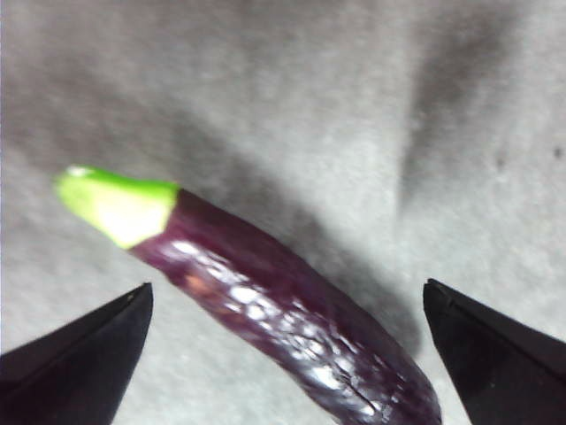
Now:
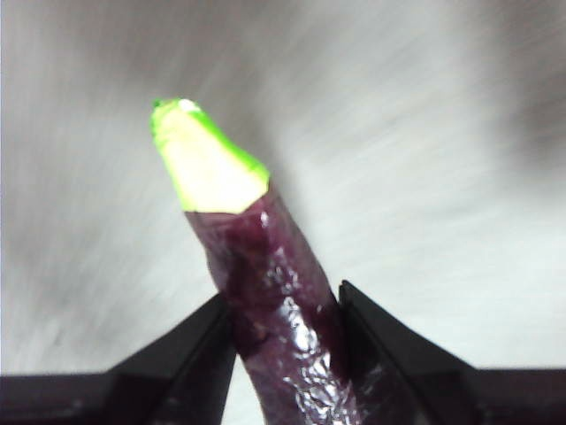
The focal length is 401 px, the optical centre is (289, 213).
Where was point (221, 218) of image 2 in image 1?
moved
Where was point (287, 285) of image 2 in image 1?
moved
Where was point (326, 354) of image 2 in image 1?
moved
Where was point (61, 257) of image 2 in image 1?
[36, 163]
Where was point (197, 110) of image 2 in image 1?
moved
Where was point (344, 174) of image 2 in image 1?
[465, 198]
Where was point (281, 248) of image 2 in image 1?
moved
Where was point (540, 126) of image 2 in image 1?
out of view
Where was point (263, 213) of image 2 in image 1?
moved
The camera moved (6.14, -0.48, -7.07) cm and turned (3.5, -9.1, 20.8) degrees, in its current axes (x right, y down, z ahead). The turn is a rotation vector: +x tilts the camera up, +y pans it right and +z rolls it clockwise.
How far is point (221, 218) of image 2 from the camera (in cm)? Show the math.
In image 1: it moved, so can't triangulate
Depth by eye ≈ 9.1 cm
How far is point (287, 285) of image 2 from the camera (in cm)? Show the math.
In image 1: it moved, so can't triangulate
Depth by eye ≈ 9.8 cm
